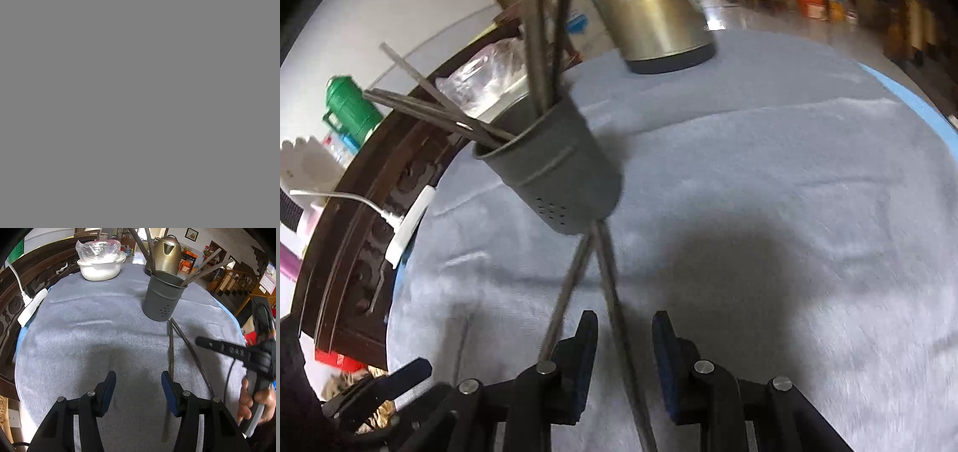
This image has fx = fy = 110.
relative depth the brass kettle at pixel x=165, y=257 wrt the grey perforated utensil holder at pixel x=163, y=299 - 11.3 centimeters
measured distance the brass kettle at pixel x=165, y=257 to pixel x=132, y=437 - 54.9 centimeters
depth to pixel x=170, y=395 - 8.1 centimeters
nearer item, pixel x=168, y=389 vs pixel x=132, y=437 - pixel x=168, y=389
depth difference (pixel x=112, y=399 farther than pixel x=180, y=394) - 6.8 centimeters
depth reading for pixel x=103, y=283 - 30.7 centimeters
